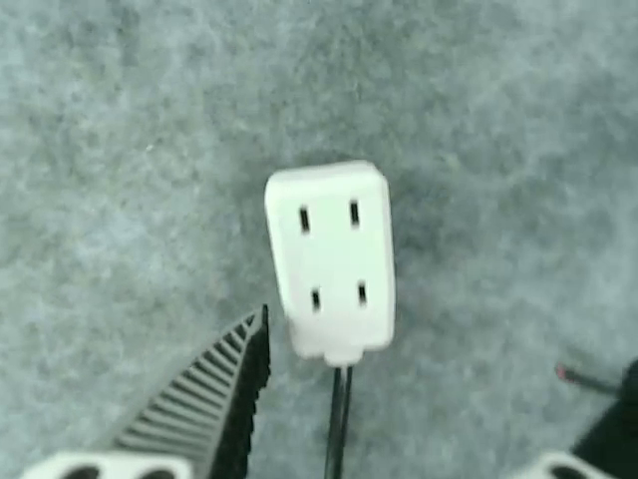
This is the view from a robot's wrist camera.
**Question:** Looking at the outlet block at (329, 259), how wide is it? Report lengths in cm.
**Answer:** About 2.7 centimetres across.

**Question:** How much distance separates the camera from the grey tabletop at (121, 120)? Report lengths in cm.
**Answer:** That's 10.6 centimetres.

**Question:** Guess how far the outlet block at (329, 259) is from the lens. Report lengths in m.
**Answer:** It's roughly 0.102 metres from the lens.

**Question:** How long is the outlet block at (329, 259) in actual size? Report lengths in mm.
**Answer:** It's 49 millimetres long.

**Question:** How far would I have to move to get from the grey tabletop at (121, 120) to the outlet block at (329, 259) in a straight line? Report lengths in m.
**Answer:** Approximately 0.058 metres.

